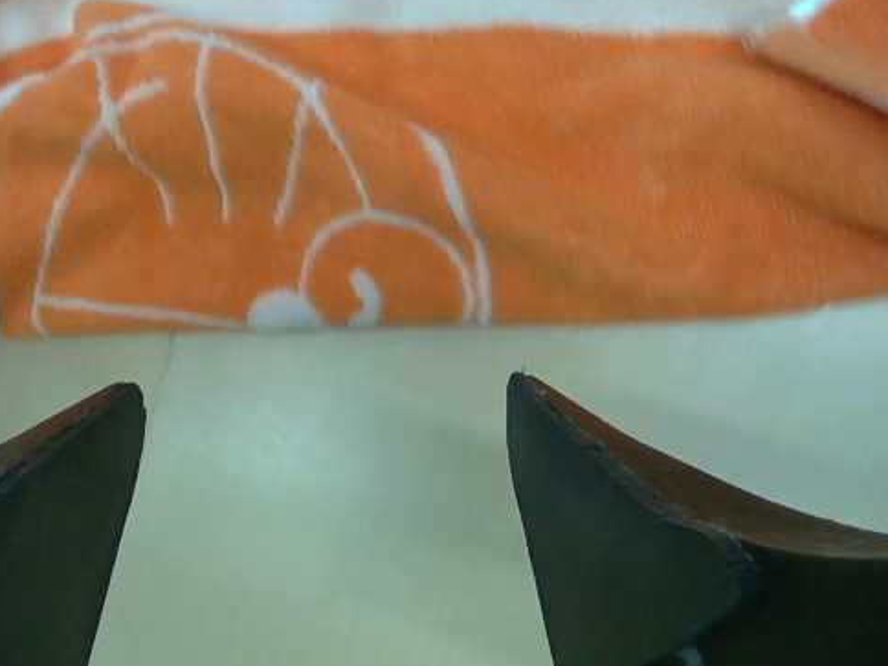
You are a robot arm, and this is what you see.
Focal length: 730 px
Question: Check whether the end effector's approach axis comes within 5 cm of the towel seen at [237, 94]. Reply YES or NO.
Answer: YES

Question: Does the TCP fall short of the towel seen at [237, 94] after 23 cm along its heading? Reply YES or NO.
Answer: NO

